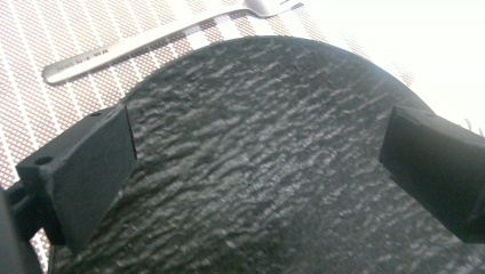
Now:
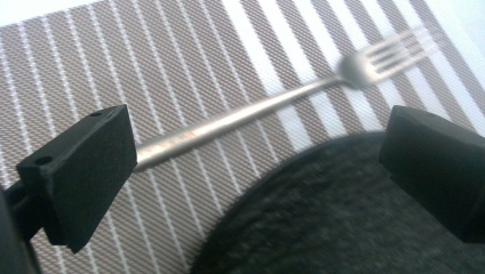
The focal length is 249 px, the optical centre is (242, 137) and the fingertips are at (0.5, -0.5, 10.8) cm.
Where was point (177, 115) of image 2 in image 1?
[94, 34]
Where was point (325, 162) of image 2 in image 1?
[217, 60]
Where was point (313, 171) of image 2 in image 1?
[206, 68]
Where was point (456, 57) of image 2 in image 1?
out of view
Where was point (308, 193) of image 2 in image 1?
[202, 87]
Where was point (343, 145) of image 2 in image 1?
[232, 45]
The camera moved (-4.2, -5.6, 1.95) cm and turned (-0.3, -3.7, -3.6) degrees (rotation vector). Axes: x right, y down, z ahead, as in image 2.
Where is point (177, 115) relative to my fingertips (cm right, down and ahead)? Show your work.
Match in image 1: (94, 34)
Lens distortion: small
Corrected for the turn = (94, 34) rotated by (0.3, 3.7, 3.6) degrees = (121, 28)
Disparity in y = 28 - 115 = -87 px
Pixels from centre = 28 - 137 = -109 px
Depth = (focal length * move down - pixels from centre * move ahead) / disparity = (249 * (-5.6) - (-109) * 1.95) / (-87) = (-1394.4 - (-212.55)) / (-87) = -1181.85 / (-87) = 13.6 cm
Right of the camera = (x - centre x) * depth / focal length = (177 - 242) * 13.6 / 249 = -3.6 cm
Down from the camera = (y - centre y) * depth / focal length = (115 - 137) * 13.6 / 249 = -1.2 cm
From the fingertips = (right, down, depth) - fingertips = (-3.6, -1.2, 13.6) - (0.5, -0.5, 10.8) = (-4.1, -0.7, 2.8) cm
If I closed now, would that point be between the fingertips? no
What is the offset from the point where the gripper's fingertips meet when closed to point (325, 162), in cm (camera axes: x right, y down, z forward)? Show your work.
Match in image 1: (217, 60)
Lens distortion: small
Corrected for the turn = (217, 60) rotated by (0.3, 3.7, 3.6) degrees = (238, 58)
Disparity in y = 58 - 162 = -104 px
Pixels from centre = 58 - 137 = -79 px
Depth = (focal length * move down - pixels from centre * move ahead) / disparity = (249 * (-5.6) - (-79) * 1.95) / (-104) = (-1394.4 - (-154.05)) / (-104) = -1240.35 / (-104) = 11.9 cm
Right of the camera = (x - centre x) * depth / focal length = (325 - 242) * 11.9 / 249 = 4.0 cm
Down from the camera = (y - centre y) * depth / focal length = (162 - 137) * 11.9 / 249 = 1.2 cm
From the fingertips = (right, down, depth) - fingertips = (4.0, 1.2, 11.9) - (0.5, -0.5, 10.8) = (3.5, 1.7, 1.1) cm
If I closed now, would that point be between the fingertips? no
